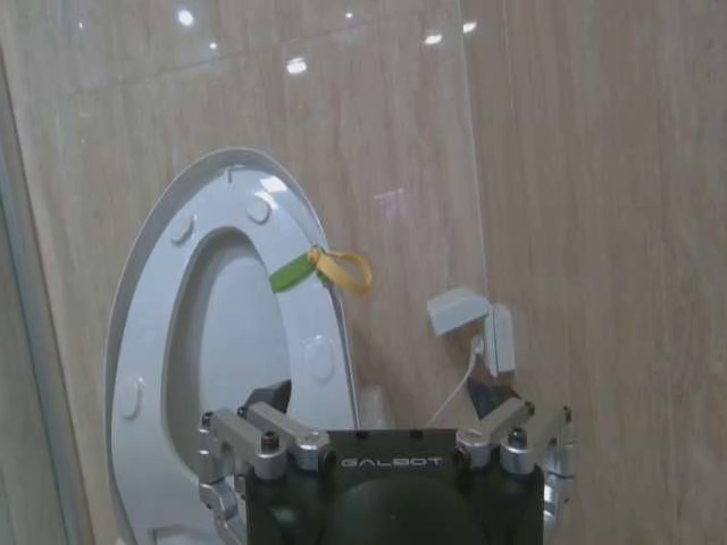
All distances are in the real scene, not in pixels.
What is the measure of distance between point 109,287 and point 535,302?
932 millimetres

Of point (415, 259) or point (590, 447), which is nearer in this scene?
point (590, 447)

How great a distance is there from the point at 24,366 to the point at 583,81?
1174 mm

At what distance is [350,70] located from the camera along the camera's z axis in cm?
81.8

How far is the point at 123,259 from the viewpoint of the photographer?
0.866m

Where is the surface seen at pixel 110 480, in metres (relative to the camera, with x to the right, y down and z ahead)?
(-0.369, 0.216, 0.519)

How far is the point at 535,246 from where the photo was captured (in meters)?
0.563

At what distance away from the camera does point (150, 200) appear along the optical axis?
0.858m

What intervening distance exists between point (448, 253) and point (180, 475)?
58.8 cm

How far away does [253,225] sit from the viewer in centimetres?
57.3

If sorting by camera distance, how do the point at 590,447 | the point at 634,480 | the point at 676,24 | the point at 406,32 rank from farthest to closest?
the point at 406,32, the point at 590,447, the point at 634,480, the point at 676,24

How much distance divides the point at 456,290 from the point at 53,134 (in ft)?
3.210

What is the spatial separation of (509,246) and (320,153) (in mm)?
433

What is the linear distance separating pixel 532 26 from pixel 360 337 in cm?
55.2

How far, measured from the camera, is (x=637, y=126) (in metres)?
0.318

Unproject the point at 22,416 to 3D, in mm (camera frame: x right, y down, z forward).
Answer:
(-796, 235, 834)

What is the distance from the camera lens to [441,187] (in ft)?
2.644

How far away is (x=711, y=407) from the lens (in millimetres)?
269

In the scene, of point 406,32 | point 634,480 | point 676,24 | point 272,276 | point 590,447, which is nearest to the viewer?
point 676,24

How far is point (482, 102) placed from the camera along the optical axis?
2.392ft

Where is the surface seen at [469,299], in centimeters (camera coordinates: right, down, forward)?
(19.4, 2.7, 69.4)

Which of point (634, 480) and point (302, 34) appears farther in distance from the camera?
point (302, 34)

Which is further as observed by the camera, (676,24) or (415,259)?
(415,259)
